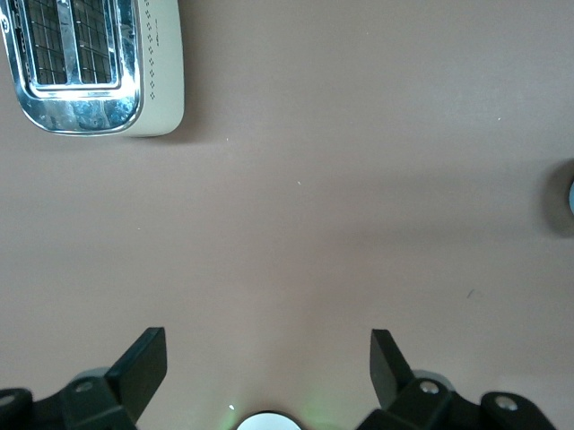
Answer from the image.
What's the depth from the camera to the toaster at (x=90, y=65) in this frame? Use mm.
Estimated at 420 mm.
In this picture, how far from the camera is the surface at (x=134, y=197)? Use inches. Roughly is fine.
Around 24 in.
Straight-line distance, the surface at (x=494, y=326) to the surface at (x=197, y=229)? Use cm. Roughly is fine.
roughly 58 cm
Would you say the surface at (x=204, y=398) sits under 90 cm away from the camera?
yes
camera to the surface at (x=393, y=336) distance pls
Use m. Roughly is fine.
I'd estimate 0.66 m.
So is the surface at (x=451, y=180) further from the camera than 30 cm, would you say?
yes
